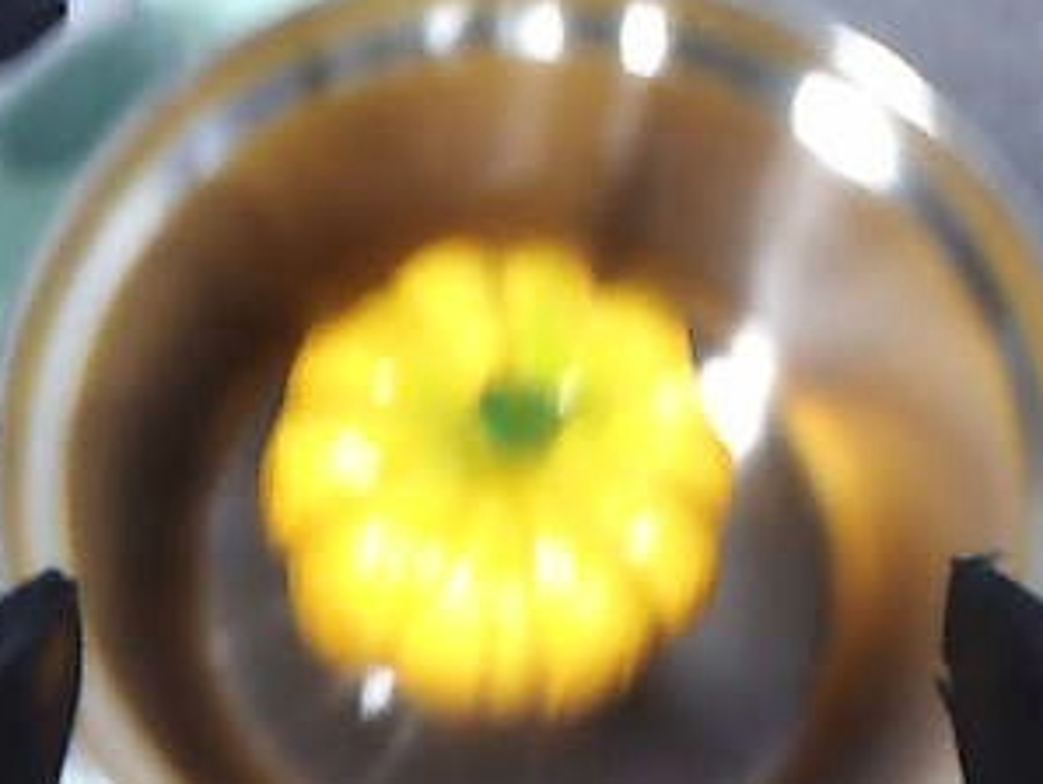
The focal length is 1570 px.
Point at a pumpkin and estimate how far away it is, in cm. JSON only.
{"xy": [502, 474], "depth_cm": 25.1}
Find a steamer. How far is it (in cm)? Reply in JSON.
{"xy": [551, 596], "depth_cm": 24.6}
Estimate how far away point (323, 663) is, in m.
0.26
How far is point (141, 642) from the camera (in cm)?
23.3
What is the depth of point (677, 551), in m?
0.25
